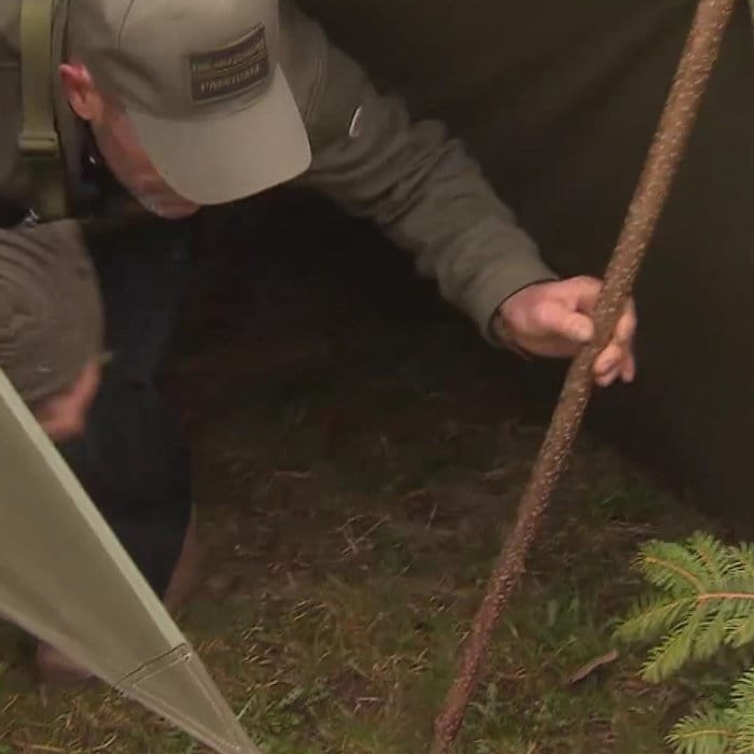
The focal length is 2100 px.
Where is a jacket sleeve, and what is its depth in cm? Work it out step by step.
Pixel: (407, 179)
Opposite edges: (283, 4), (510, 294)
Apparent span = sqrt((510 - 283)**2 + (294 - 4)**2) = 368 px
True span ~ 40.4 cm
Distance = focal length * true span / apparent span = 2100 * 40.4 / 368 = 230.5 cm
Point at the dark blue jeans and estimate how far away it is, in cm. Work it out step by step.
Pixel: (133, 402)
Opposite edges: (139, 222), (151, 586)
Apparent span = sqrt((151 - 139)**2 + (586 - 222)**2) = 364 px
True span ~ 43.6 cm
Distance = focal length * true span / apparent span = 2100 * 43.6 / 364 = 251.5 cm
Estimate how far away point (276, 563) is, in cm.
263.2
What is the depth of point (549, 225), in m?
2.48
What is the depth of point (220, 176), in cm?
207.4
